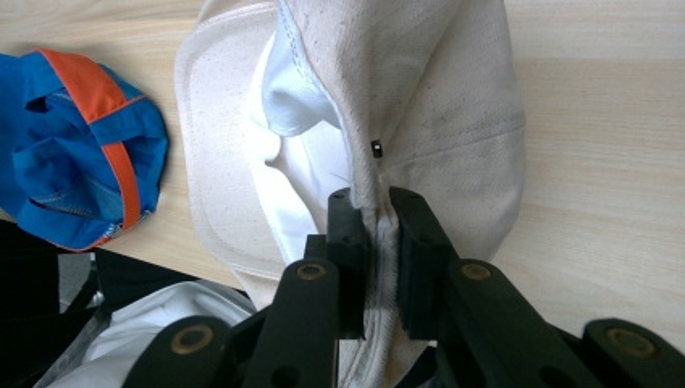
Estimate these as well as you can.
Q: Compute the depth of the blue cap at (x=76, y=146) in camera coordinates.
A. 11 in
B. 6 in
C. 22 in
A: A
Q: Compute the depth of point (x=601, y=257) in camera coordinates.
A. 15 in
B. 8 in
C. 4 in
D. 28 in
A: B
Q: Compute the depth of point (x=21, y=126) in camera coordinates.
A. 29 in
B. 20 in
C. 13 in
A: C
Q: Compute the depth of point (x=88, y=220) in camera coordinates.
A. 13 in
B. 34 in
C. 21 in
D. 8 in
A: A
